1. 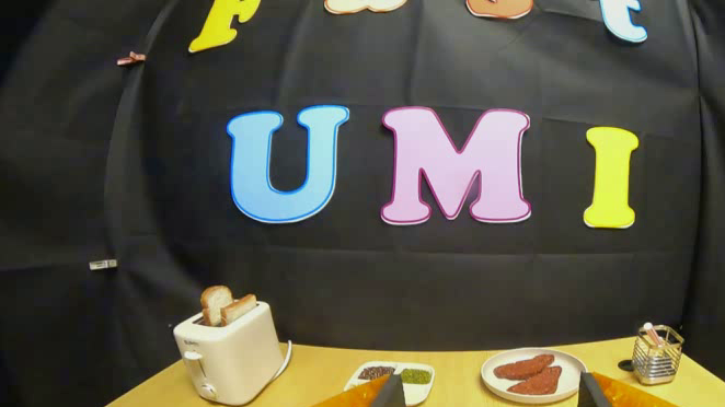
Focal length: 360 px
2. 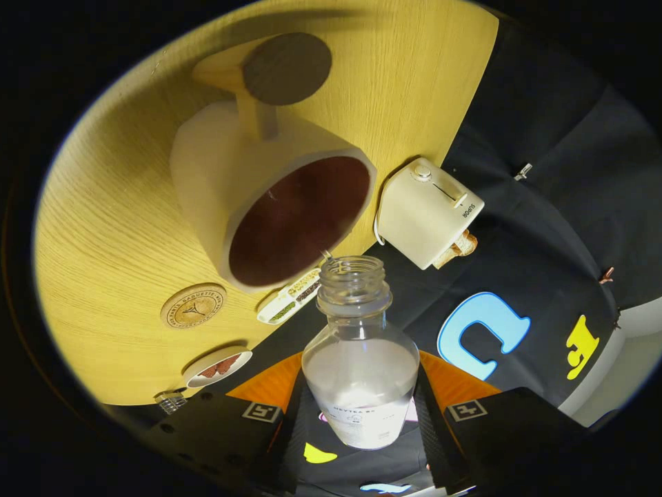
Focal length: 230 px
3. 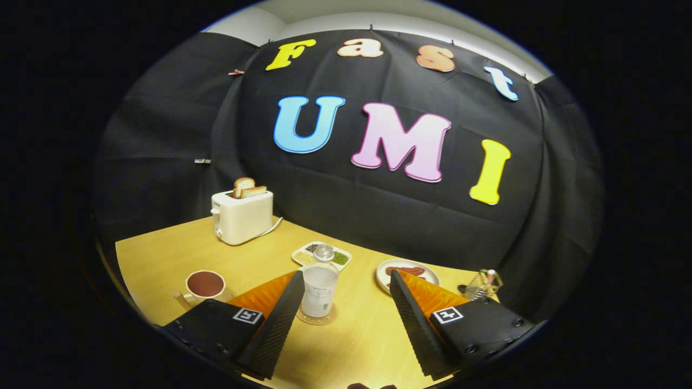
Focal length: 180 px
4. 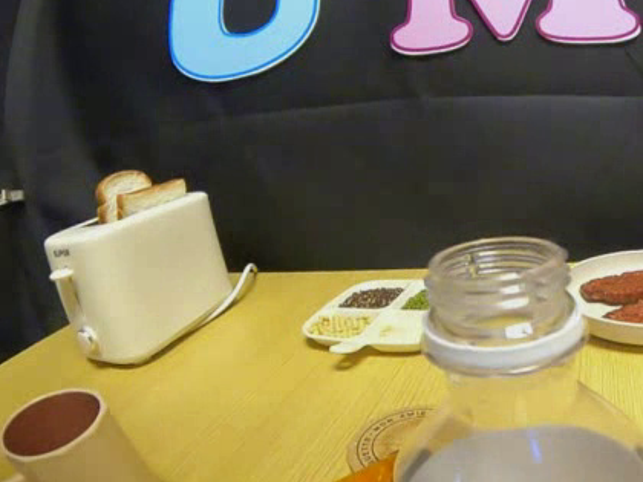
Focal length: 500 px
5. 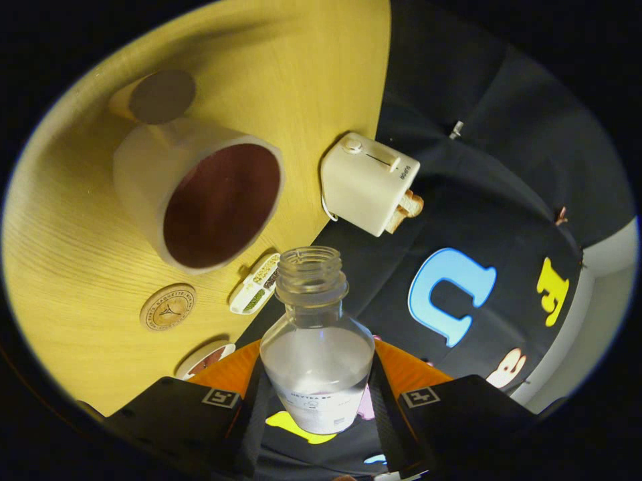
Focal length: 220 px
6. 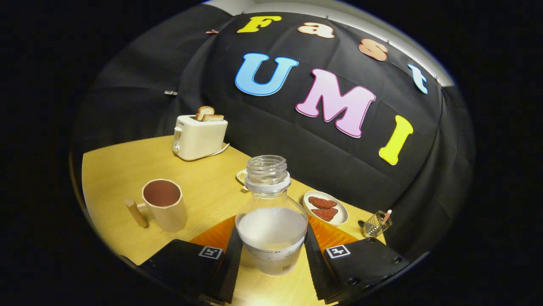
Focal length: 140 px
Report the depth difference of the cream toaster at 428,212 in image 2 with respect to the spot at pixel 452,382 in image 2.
Around 267 millimetres
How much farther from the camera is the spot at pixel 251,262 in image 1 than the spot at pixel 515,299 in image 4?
810 millimetres
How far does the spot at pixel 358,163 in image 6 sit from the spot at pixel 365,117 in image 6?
Around 252 millimetres
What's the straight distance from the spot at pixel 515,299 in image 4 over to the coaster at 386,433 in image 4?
Around 252 millimetres
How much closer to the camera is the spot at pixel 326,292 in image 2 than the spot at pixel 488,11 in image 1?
687 millimetres
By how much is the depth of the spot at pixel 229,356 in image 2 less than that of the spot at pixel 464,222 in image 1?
406 millimetres
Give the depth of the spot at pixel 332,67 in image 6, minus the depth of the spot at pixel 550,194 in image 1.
-228 millimetres
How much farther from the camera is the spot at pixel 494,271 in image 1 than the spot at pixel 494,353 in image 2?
248 millimetres
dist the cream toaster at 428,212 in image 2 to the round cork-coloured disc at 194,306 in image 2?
Around 384 millimetres
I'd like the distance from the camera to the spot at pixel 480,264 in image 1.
Around 754 millimetres
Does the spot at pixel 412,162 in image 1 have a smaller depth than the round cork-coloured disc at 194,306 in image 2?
No
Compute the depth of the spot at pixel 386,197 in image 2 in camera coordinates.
Around 395 millimetres
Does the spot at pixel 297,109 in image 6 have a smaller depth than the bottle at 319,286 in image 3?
No
